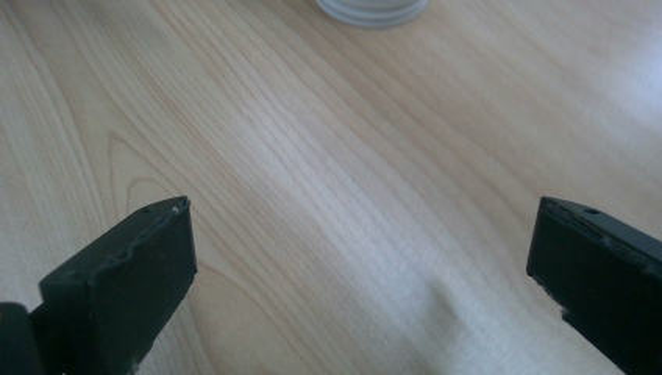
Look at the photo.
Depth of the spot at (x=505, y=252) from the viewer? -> about 13.7 centimetres
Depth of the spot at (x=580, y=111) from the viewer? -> about 16.9 centimetres
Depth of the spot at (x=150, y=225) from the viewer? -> about 7.0 centimetres
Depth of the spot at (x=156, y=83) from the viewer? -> about 17.5 centimetres
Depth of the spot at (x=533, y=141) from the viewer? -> about 16.1 centimetres
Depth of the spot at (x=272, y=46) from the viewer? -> about 18.8 centimetres
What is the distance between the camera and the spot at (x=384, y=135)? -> about 16.2 centimetres
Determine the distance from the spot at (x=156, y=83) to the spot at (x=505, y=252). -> about 18.3 centimetres
